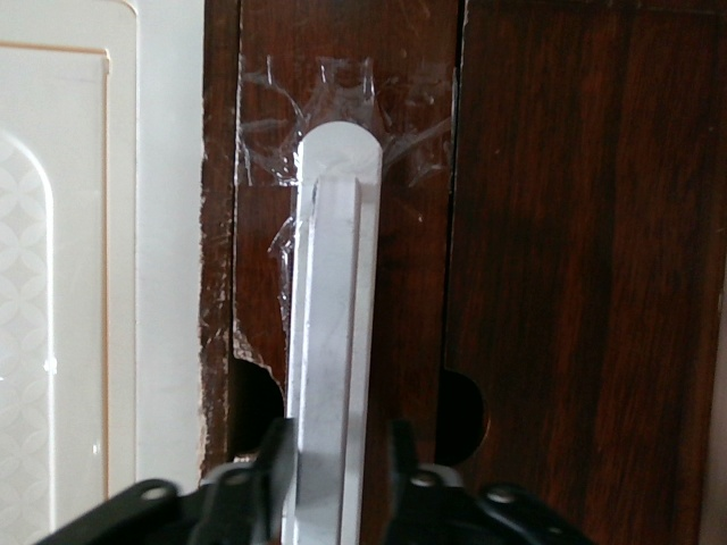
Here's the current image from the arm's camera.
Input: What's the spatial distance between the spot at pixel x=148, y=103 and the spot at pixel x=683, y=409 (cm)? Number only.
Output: 24.7
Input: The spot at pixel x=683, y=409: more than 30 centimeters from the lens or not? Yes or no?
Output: No.
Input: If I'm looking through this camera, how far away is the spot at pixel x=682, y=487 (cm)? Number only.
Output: 18.4
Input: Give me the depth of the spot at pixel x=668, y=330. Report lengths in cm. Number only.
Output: 17.8
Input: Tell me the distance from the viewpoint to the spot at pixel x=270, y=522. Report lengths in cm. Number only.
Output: 12.9
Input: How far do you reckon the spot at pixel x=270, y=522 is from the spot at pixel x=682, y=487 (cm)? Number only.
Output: 17.0
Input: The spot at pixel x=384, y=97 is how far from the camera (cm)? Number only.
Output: 16.2
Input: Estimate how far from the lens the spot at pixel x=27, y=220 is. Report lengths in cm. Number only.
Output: 17.5
